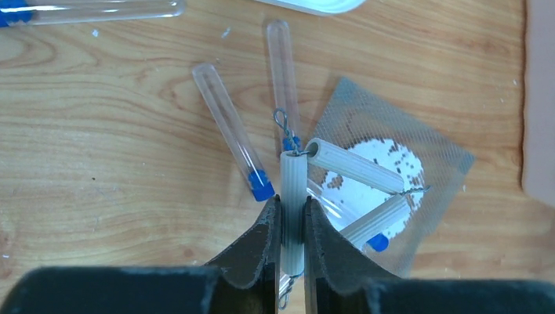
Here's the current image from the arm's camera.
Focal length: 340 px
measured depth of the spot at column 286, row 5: 18.7 centimetres.
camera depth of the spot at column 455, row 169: 25.9 centimetres.
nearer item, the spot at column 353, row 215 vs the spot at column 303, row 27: The spot at column 303, row 27.
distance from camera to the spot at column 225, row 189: 20.4 centimetres.
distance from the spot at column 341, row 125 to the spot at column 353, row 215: 6.5 centimetres.
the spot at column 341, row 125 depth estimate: 21.7 centimetres.
